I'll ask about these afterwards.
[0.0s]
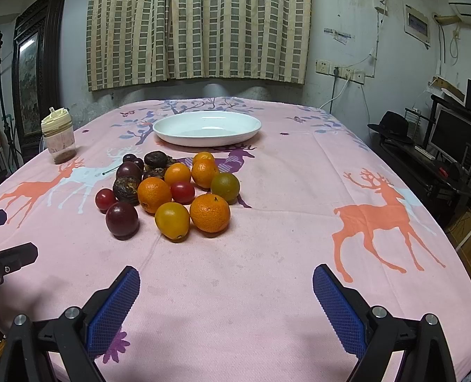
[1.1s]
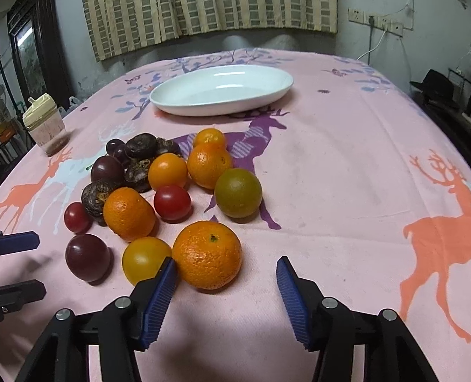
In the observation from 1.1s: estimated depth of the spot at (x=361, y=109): 296 millimeters
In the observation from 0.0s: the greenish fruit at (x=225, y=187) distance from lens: 266 millimeters
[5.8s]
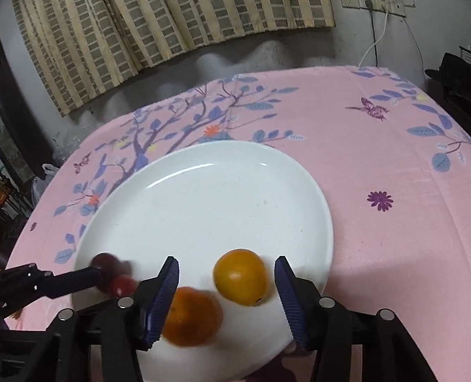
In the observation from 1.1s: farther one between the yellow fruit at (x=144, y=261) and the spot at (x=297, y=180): the spot at (x=297, y=180)
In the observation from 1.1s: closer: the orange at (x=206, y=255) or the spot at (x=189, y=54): the orange at (x=206, y=255)
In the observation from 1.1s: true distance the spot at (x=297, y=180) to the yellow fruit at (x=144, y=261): 149 millimeters
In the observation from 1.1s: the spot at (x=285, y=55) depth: 603 millimeters
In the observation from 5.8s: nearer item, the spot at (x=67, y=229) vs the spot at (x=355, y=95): the spot at (x=67, y=229)
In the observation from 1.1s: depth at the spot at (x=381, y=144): 227 millimeters
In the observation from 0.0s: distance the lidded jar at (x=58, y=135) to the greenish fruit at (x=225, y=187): 420 millimeters
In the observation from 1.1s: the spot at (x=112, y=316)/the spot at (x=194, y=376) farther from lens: the spot at (x=194, y=376)
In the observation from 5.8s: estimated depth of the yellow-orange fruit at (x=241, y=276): 127 millimeters
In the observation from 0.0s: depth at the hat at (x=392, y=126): 995 millimeters
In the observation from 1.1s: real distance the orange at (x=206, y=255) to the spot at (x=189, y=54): 1282 millimeters
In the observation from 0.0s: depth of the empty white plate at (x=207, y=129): 538 millimeters
